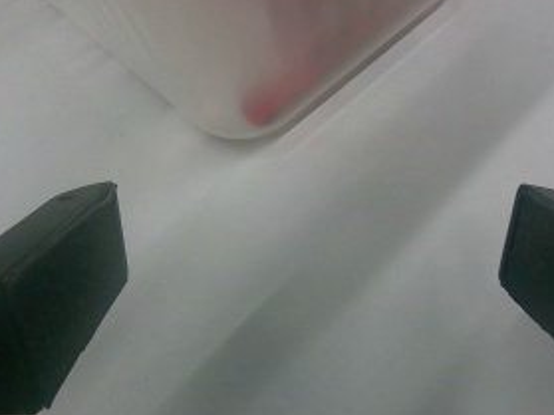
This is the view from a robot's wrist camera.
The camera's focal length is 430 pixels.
What's the spatial distance between the plastic container near [193, 46] and the point at [48, 207]? Round it.
2 inches

How far away does the point at [290, 318] sit from the point where this was shot? Round it.
5 inches

Checking: how far is the point at [288, 86] from my camera right now? Round it.
5 inches

Camera distance of the plastic container near [193, 46]? Round it.
4 inches

How long would a straight line from the point at [288, 86] to the point at [398, 332] be? Round it.
3 inches

